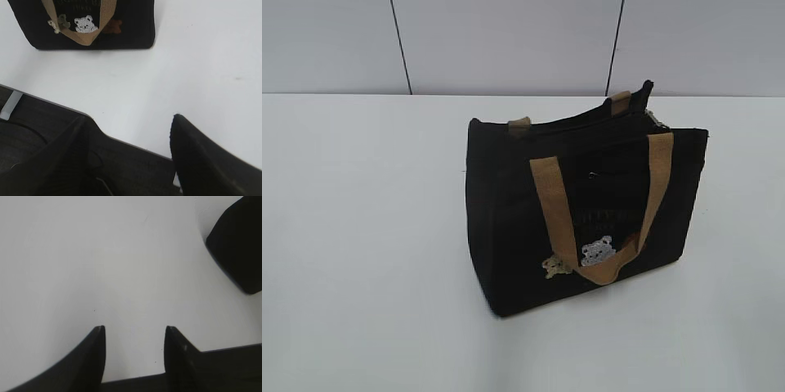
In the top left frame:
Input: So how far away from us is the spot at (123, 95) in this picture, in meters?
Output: 0.375 meters, roughly.
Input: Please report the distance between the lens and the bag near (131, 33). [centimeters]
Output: Estimated at 37.1 centimeters.
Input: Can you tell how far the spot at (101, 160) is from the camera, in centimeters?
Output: The depth is 104.9 centimeters.
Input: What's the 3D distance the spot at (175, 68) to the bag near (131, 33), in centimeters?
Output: approx 10.8 centimeters
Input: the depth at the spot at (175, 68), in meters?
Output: Roughly 0.394 meters.
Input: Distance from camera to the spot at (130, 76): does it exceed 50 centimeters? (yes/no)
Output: no
